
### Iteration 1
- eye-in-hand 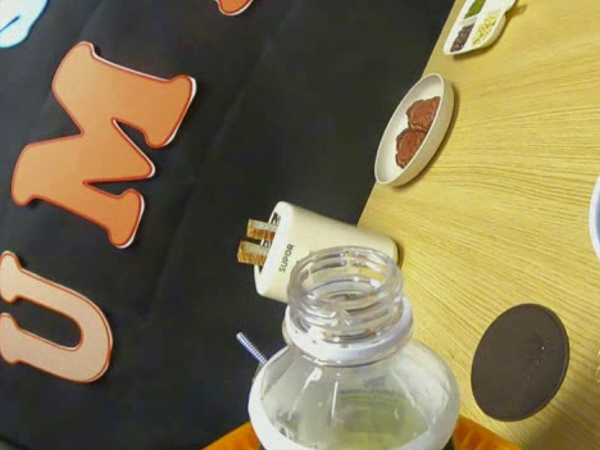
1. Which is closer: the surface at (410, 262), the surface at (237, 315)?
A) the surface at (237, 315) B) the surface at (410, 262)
B)
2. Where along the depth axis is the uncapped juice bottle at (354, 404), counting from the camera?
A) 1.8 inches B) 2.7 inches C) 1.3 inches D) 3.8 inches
D)
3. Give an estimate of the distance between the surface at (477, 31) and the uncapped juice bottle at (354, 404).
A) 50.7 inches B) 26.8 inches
B)

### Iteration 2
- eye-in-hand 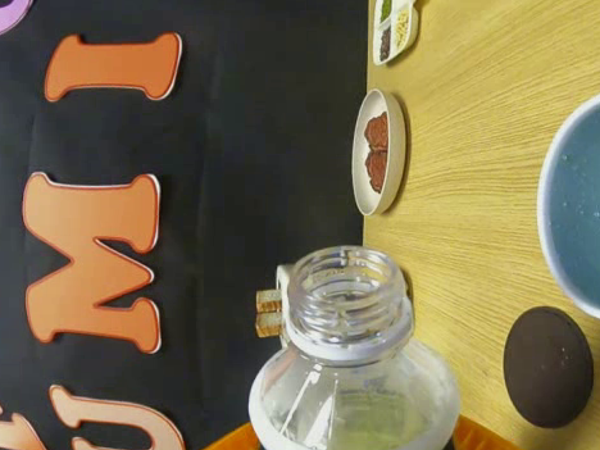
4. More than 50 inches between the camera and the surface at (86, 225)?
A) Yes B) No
B)
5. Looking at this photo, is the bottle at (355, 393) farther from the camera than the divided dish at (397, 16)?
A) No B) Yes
A)
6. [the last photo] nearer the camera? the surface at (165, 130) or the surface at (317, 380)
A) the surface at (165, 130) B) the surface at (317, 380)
B)
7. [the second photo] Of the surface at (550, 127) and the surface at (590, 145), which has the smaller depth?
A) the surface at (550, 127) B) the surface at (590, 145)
B)
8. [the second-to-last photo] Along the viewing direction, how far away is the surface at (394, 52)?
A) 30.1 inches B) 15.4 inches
A)
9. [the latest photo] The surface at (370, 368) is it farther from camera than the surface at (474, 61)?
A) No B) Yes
A)
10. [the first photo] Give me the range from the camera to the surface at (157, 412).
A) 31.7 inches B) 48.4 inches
A)
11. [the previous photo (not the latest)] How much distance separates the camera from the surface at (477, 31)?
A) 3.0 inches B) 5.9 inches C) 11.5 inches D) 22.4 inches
D)
